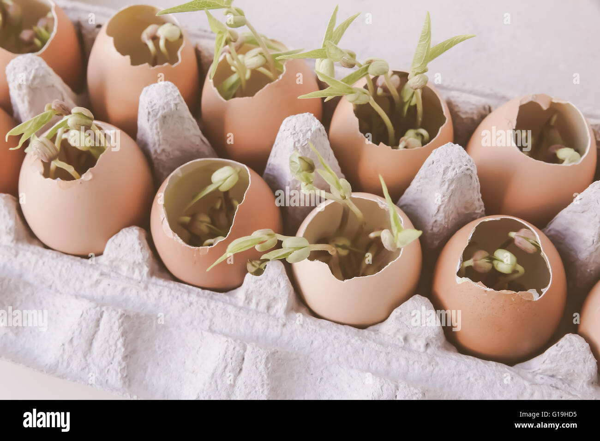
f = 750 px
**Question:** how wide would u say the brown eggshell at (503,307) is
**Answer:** 44 mm

